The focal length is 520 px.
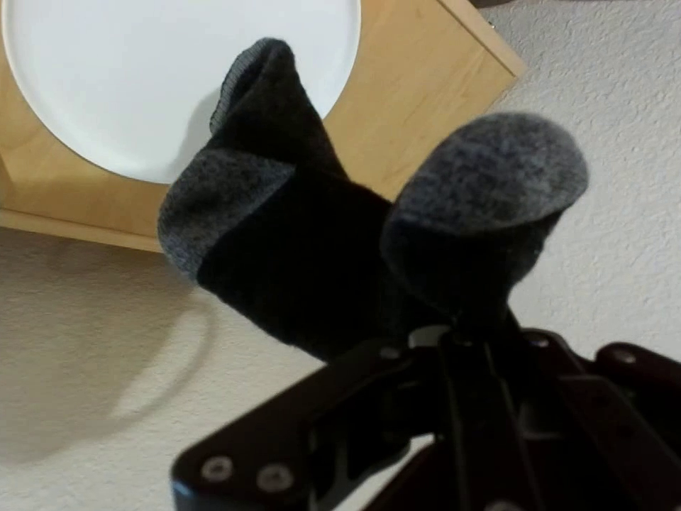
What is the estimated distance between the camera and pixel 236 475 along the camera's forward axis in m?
0.084

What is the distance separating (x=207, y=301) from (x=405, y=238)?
61.1 centimetres

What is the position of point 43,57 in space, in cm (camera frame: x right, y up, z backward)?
(-20.7, 13.9, -38.4)

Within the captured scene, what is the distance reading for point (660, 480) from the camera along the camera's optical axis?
71 mm

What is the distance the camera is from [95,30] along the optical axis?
15.13 inches

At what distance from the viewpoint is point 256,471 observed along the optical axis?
0.086 metres

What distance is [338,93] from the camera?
49.8 cm

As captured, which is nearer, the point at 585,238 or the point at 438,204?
the point at 438,204

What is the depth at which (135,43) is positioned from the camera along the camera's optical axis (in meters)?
0.401

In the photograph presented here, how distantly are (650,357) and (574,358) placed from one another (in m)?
0.017

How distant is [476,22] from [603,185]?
0.719ft

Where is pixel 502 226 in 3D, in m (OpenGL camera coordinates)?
(0.038, 0.007, -0.118)

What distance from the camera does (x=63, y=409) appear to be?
1.812 ft

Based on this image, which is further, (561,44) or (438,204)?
(561,44)

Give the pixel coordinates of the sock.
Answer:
[310,255]

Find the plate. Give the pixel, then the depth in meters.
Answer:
(168, 70), 0.425 meters

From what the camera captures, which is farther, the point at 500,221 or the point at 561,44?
the point at 561,44

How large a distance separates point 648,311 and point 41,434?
613mm

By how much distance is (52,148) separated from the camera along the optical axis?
0.448 m
